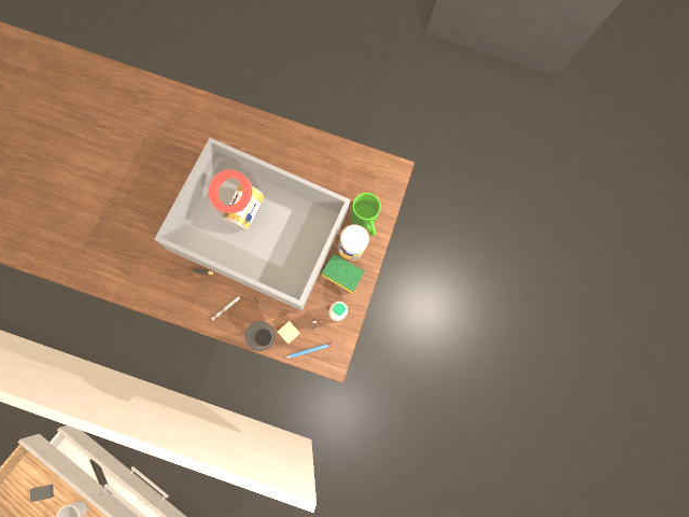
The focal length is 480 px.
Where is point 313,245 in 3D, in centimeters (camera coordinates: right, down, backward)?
(-8.7, -3.8, -132.8)

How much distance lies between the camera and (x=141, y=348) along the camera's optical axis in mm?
1871

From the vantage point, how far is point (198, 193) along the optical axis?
1305 millimetres

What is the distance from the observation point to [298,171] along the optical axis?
1370 millimetres

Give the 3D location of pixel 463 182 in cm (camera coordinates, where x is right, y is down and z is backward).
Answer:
(51.4, -33.1, -212.1)

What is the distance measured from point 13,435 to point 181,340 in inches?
27.34

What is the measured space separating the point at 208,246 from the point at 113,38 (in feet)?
4.656

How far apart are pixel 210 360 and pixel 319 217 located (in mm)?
875

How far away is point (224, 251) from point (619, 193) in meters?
1.784

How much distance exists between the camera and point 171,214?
1.194 m

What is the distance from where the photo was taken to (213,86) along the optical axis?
6.945 ft

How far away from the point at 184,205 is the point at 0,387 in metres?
0.588

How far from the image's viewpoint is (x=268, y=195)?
1346mm

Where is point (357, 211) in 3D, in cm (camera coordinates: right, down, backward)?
(3.5, -13.2, -135.6)

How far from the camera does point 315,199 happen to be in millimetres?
1321

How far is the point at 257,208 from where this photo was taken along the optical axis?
129.6 cm

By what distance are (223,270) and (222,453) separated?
1.473ft

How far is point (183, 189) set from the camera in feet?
3.968
